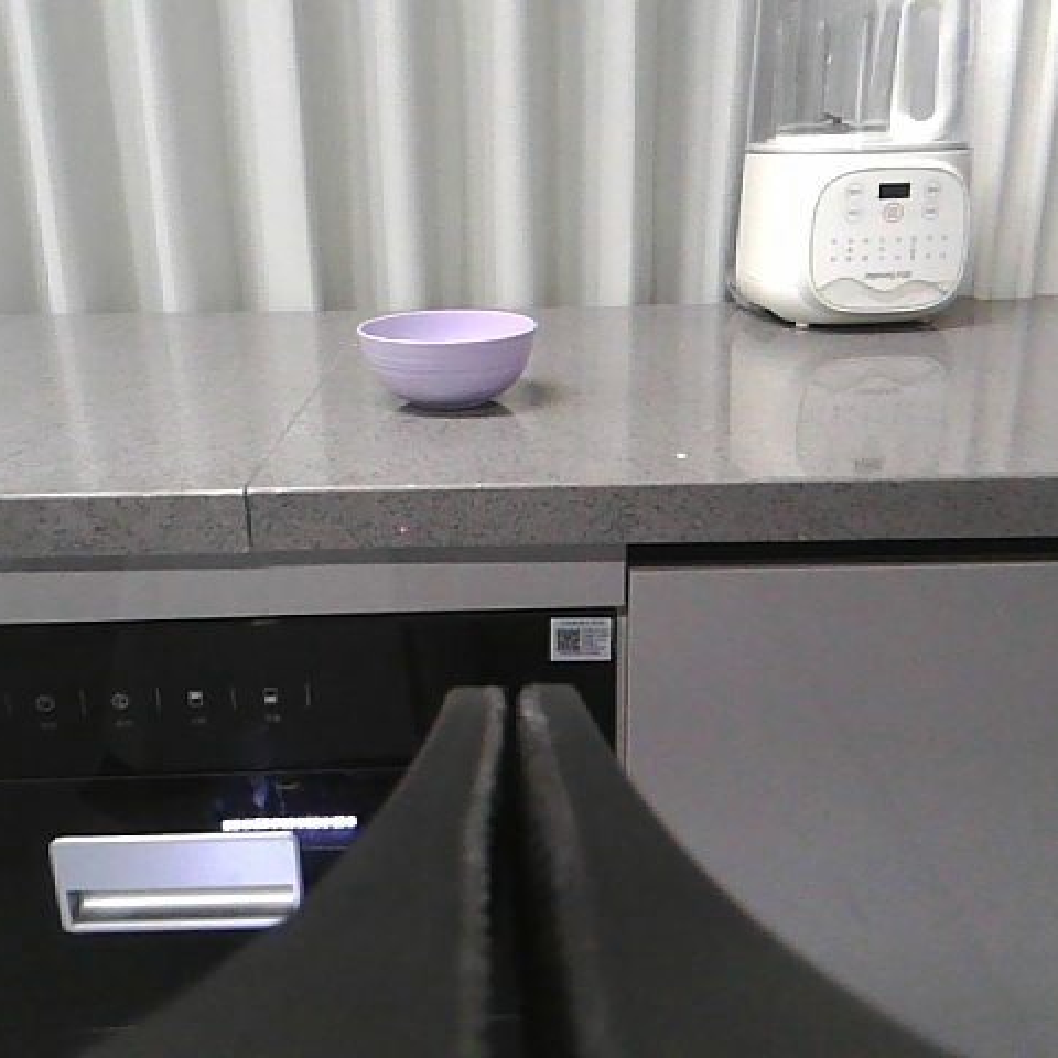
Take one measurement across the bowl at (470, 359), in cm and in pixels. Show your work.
Actual size ~ 11.5 cm
Edge pixels: (366, 359), (527, 359)
Apparent size = 527 - 366 = 161 px
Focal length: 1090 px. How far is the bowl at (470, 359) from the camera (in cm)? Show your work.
Distance = focal length * actual size / apparent size = 1090 * 11.5 / 161 = 77.9 cm
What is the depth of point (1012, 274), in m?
1.208
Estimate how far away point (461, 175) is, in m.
1.224
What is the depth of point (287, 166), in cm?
118.6
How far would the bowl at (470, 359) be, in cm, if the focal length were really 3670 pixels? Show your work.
Distance = focal length * actual size / apparent size = 3670 * 11.5 / 161 = 262.1 cm
